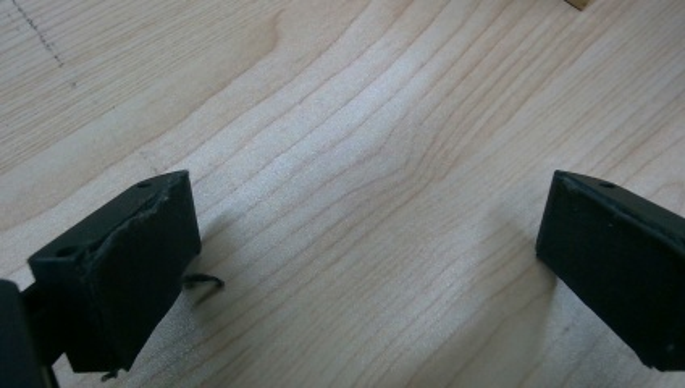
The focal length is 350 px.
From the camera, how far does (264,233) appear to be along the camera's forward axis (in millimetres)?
97

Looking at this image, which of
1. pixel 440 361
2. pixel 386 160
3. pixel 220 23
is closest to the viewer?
pixel 440 361

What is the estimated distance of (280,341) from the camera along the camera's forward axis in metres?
0.086

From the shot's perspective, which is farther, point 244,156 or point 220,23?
point 220,23

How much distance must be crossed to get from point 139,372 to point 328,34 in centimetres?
11.6

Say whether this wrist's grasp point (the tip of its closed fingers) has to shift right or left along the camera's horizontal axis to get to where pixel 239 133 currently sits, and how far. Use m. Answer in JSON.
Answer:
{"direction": "left", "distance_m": 0.042}

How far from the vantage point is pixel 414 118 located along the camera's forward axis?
111 mm

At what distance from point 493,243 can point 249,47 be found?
10.1 centimetres

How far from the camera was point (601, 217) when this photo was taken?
0.223ft

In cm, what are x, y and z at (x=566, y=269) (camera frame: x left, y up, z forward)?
(-5.0, -1.7, 7.7)

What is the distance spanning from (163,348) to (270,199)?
4.6 cm

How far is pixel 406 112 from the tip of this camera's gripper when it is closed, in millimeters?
30

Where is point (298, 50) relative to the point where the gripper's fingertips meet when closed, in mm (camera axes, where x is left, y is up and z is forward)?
(25, 52, 10)

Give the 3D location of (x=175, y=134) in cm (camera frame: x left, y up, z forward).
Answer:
(5.2, 1.8, 10.8)

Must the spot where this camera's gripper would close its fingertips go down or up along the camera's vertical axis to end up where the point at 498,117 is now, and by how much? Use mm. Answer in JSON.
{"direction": "up", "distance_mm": 27}

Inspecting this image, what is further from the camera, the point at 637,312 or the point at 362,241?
the point at 362,241

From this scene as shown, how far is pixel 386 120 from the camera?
11.1 cm

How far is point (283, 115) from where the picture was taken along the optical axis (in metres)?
0.111

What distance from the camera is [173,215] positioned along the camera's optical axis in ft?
0.250

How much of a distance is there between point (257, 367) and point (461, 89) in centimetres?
10.2

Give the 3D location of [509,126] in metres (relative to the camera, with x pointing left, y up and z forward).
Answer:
(-0.053, 0.021, 0.110)

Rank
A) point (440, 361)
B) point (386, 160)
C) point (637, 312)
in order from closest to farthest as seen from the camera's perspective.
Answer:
point (637, 312) < point (440, 361) < point (386, 160)

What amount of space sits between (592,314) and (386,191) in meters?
0.061

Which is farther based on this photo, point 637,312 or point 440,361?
point 440,361

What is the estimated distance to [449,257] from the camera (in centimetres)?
9.4

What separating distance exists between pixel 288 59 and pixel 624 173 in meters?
0.112

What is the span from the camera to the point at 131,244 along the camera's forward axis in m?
0.063
